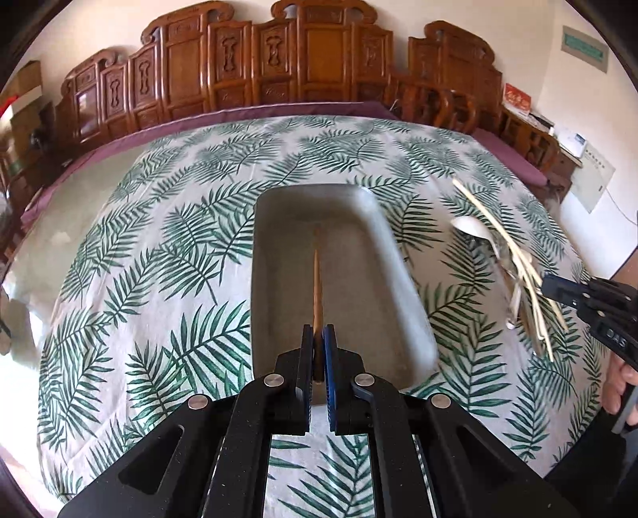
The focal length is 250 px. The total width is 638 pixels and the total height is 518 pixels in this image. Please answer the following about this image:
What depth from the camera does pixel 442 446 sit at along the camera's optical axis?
0.156 feet

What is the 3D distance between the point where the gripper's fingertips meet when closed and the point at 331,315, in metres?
0.09

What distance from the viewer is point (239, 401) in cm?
6.6

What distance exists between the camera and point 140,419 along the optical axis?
0.14 metres

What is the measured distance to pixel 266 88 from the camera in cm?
92.8

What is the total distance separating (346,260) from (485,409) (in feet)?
0.69

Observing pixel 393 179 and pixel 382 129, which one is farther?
pixel 382 129

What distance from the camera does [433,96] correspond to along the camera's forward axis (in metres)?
0.66

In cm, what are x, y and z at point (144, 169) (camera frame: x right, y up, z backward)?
(-36.6, 21.4, -38.9)

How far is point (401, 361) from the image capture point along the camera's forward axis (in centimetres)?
19.5

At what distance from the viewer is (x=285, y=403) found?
0.235ft

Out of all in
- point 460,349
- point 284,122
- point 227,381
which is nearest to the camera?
point 227,381

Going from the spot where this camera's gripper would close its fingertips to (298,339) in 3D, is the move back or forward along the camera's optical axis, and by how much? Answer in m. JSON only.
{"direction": "forward", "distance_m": 0.075}

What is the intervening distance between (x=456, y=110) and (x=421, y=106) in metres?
0.15

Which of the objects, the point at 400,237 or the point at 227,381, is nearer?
the point at 227,381

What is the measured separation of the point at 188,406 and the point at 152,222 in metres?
0.32

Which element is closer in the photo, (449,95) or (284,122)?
(284,122)

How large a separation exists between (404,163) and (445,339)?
33.2 cm

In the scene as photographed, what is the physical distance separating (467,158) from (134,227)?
0.70 meters

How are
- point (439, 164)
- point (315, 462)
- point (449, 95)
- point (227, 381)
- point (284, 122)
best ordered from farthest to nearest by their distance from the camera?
point (449, 95) → point (284, 122) → point (439, 164) → point (227, 381) → point (315, 462)

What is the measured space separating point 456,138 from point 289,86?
83.9cm

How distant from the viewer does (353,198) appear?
0.26m

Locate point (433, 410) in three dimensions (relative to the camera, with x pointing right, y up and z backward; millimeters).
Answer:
(36, -43, -61)

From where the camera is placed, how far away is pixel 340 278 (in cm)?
24.3

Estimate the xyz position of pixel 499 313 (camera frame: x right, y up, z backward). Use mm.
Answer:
(209, -49, -224)

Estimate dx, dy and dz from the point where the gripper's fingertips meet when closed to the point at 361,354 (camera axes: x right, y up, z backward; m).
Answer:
(0.037, -0.036, -0.068)

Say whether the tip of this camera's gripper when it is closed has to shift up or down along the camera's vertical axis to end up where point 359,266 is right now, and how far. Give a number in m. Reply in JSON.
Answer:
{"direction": "up", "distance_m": 0.039}
